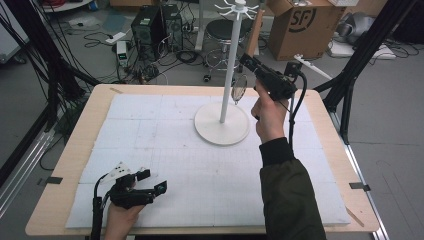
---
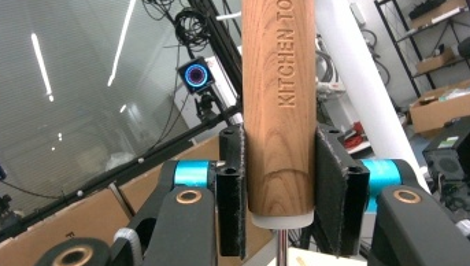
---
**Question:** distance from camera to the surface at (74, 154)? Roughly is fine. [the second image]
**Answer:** around 266 cm

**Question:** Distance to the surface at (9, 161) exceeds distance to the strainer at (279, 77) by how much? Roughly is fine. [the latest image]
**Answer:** around 239 cm

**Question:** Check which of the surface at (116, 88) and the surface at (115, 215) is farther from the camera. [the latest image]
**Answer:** the surface at (116, 88)

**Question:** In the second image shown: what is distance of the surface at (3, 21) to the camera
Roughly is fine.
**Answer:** around 262 cm

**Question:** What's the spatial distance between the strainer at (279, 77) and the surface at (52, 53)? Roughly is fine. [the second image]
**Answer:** around 316 cm

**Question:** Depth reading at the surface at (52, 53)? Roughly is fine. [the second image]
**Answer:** around 271 cm

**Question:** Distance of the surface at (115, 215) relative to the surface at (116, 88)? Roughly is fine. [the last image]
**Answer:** around 141 cm

